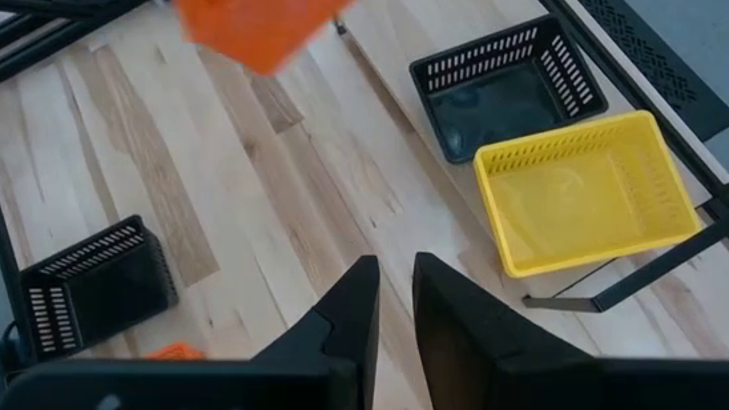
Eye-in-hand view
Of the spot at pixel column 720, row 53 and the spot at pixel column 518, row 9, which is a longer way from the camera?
The spot at pixel column 720, row 53.
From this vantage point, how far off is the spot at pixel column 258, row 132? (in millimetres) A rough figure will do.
536 mm.
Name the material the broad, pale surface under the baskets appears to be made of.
Wood, or a wood-look laminate
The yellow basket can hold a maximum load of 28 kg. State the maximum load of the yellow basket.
The yellow basket's maximum load is 28 kg.
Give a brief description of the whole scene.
The camera looks down past two dark gripper jaws at a pale surface with a plank pattern. A yellow basket and a dark basket sit side by side on the right, and another dark basket is on the left. Part of a blurry orange shape shows at the top, and a small bit of orange is visible near the bottom.
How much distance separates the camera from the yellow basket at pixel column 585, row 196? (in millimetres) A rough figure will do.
411 mm.
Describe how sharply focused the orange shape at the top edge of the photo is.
Blurry and out of focus
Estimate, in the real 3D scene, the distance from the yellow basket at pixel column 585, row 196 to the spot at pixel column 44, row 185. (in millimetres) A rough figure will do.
650 mm.
